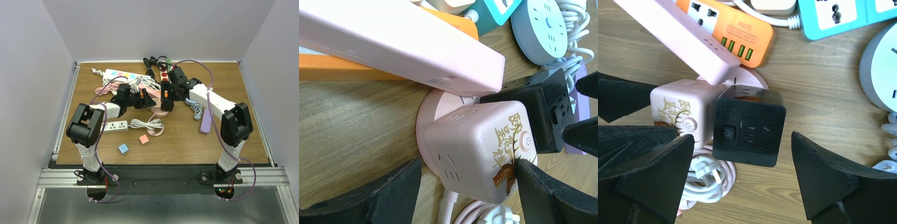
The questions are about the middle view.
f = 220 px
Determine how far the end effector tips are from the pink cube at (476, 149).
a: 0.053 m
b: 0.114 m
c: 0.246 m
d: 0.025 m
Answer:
d
